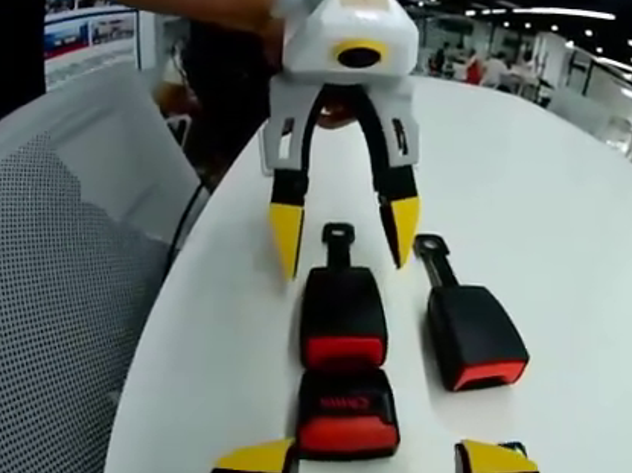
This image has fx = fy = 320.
the spot at pixel (358, 405) camera distance - 13.4 centimetres
3D distance between the spot at pixel (358, 405) and the spot at pixel (453, 199) - 28.8 centimetres
the spot at pixel (200, 463)/the spot at pixel (561, 81) farther from lens - the spot at pixel (561, 81)
